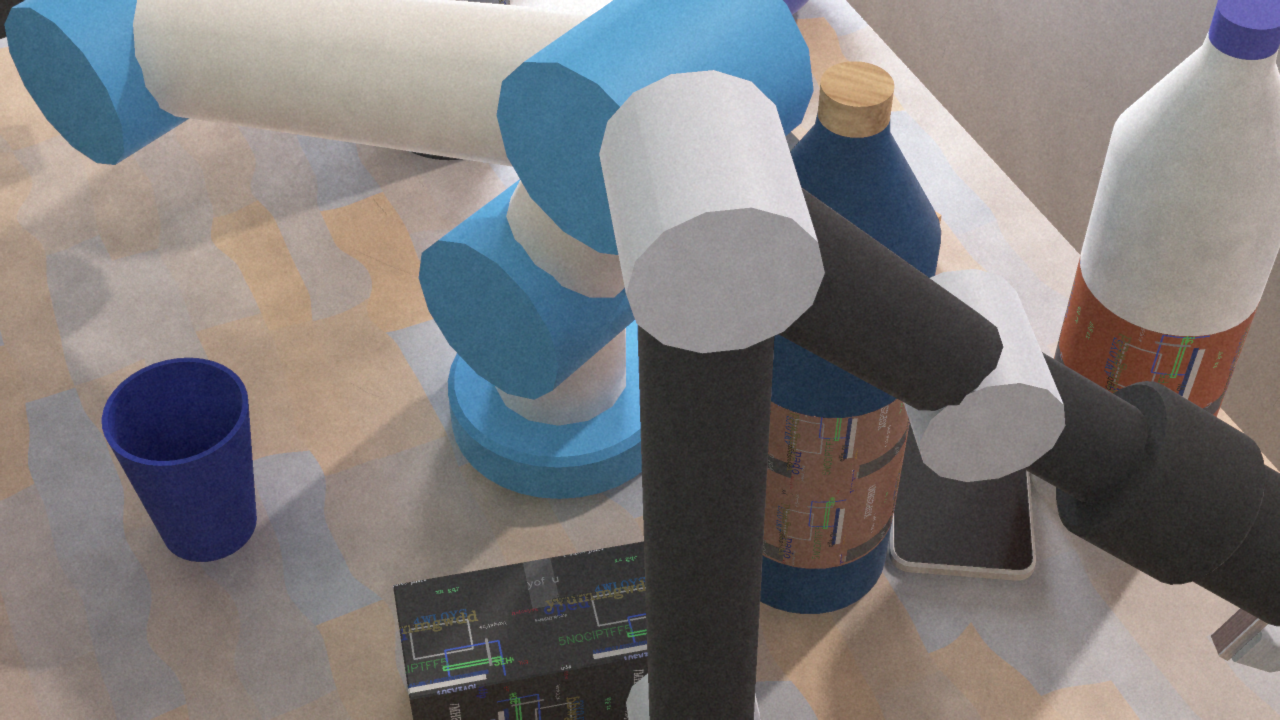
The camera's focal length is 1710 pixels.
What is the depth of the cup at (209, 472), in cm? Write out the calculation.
Actual span: about 10.8 cm
Edges: (149, 365), (247, 540)
Apparent span = sqrt((247 - 149)^2 + (540 - 365)^2) = 201 px
Distance from the camera = focal length * actual span / apparent span = 1710 * 10.8 / 201 = 91.9 cm
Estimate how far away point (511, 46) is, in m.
0.768
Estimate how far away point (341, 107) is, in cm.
83.0
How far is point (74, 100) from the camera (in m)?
0.929
